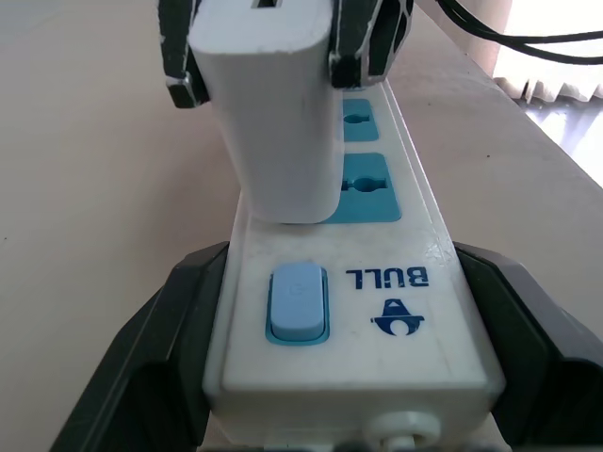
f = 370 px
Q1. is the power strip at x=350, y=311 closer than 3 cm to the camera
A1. no

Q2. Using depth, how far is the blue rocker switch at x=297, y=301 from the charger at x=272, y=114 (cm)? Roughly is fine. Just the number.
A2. 4

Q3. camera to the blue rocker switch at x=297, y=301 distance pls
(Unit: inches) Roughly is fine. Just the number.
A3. 3

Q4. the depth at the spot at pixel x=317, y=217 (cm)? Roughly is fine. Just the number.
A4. 9

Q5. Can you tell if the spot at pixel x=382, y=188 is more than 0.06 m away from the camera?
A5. yes

